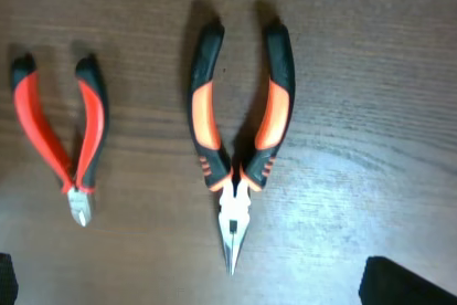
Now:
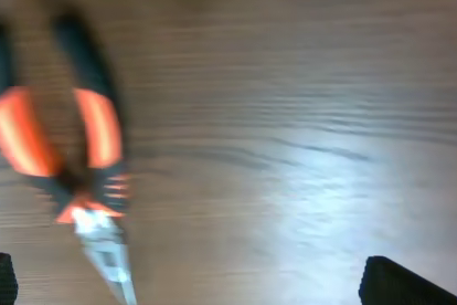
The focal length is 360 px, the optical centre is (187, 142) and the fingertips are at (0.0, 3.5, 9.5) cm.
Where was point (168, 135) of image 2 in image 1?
[313, 131]
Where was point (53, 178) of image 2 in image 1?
[220, 152]
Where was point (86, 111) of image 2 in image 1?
[271, 102]
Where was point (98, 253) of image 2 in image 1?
[228, 220]
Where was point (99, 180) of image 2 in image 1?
[255, 159]
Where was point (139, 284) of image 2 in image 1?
[242, 253]
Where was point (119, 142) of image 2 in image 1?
[282, 130]
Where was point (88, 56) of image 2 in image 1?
[285, 60]
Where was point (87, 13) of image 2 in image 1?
[287, 27]
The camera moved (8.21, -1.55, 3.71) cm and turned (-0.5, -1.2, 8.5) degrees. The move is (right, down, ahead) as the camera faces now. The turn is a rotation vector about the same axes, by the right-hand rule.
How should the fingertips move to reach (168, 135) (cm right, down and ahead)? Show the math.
Same point in image 1: (313, 131)
Lens distortion: small
Corrected for the turn = (313, 131) rotated by (0.5, 1.2, -8.5) degrees = (318, 109)
Shift in x = 318 - 168 = 150 px
Pixels from centre = 318 - 187 = 131 px
Depth = (focal length · move right - pixels from centre · move ahead) / shift = (360 · 8.21 - 131 · 3.71) / 150 = (2955.6 - 486.01) / 150 = 2469.59 / 150 = 16.5 cm
Right of the camera = (x - centre x) · depth / focal length = (168 - 187) · 16.5 / 360 = -0.9 cm
Down from the camera = (y - centre y) · depth / focal length = (135 - 142) · 16.5 / 360 = -0.3 cm
Offset = (right, down, depth) - fingertips = (-0.9, -0.3, 16.5) - (0.0, 3.5, 9.5) = (-0.9, -3.8, 7.0) cm
Would the fingertips close on that exact spot? no
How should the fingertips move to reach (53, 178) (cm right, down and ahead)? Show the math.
Same point in image 1: (220, 152)
Lens distortion: small
Corrected for the turn = (220, 152) rotated by (0.5, 1.2, -8.5) degrees = (228, 143)
Shift in x = 228 - 53 = 175 px
Pixels from centre = 228 - 187 = 41 px
Depth = (focal length · move right - pixels from centre · move ahead) / shift = (360 · 8.21 - 41 · 3.71) / 175 = (2955.6 - 152.11) / 175 = 2803.49 / 175 = 16.0 cm
Right of the camera = (x - centre x) · depth / focal length = (53 - 187) · 16.0 / 360 = -6.0 cm
Down from the camera = (y - centre y) · depth / focal length = (178 - 142) · 16.0 / 360 = 1.6 cm
Offset = (right, down, depth) - fingertips = (-6.0, 1.6, 16.0) - (0.0, 3.5, 9.5) = (-6.0, -1.9, 6.5) cm
Would the fingertips close on that exact spot? no
